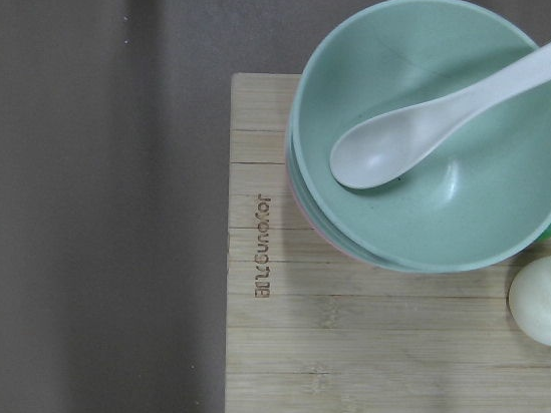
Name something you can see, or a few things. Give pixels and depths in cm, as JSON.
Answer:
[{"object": "green bowl", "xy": [472, 181], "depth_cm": 26.9}, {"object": "wooden board", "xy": [341, 368], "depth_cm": 31.8}]

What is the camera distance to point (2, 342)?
0.314 metres

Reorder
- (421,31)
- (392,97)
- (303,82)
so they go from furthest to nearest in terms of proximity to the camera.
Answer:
(392,97) → (421,31) → (303,82)

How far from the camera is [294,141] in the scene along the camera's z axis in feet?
0.721

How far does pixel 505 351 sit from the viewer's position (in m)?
0.327

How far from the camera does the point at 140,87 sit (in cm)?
32.8

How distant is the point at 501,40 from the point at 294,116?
0.115 m

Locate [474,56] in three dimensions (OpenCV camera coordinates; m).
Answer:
(0.107, -0.081, 0.253)

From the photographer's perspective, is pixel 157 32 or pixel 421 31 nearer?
pixel 421 31

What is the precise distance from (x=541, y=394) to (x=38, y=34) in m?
0.436

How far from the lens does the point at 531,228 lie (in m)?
0.220

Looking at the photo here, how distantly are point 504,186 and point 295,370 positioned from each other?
0.176 metres

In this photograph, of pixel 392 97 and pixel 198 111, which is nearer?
pixel 392 97

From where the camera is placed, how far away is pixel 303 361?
317 mm

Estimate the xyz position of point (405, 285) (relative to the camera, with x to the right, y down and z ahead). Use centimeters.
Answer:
(9.0, 5.5, 32.5)

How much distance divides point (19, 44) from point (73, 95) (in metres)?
0.054

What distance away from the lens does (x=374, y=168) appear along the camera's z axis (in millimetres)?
261

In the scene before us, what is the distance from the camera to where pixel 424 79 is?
0.898 feet
